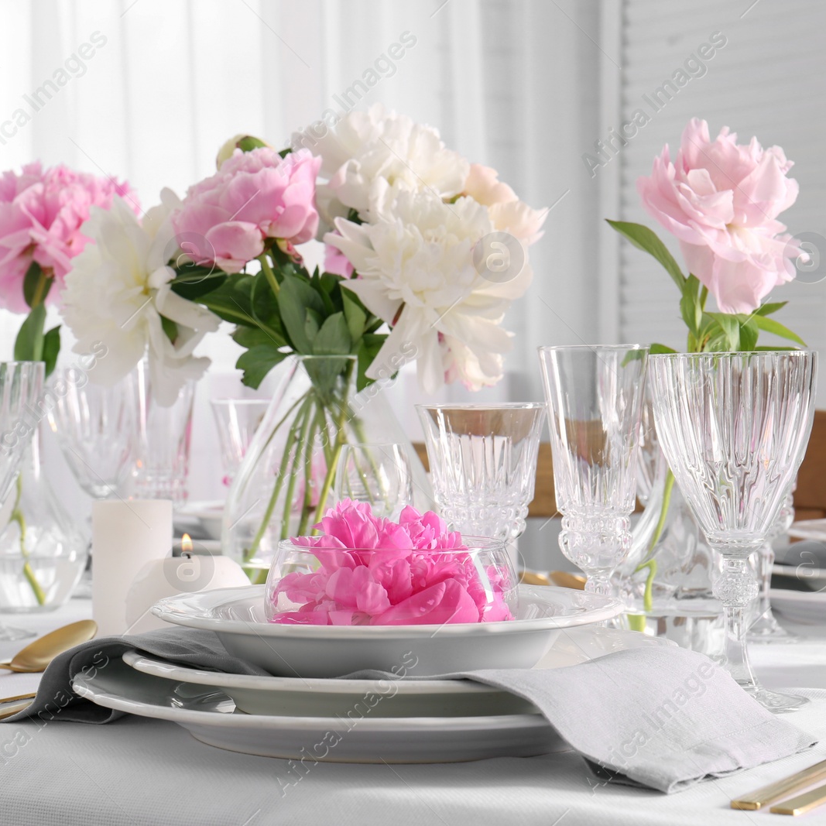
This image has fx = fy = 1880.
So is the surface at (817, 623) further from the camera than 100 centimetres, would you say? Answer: yes
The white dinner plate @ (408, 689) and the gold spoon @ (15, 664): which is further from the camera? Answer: the gold spoon
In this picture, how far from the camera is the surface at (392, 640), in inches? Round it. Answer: about 34 inches
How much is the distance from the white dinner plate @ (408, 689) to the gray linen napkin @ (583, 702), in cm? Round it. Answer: about 8 centimetres
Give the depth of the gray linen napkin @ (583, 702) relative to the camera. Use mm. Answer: about 806 millimetres
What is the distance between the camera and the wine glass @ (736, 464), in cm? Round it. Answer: about 95 centimetres
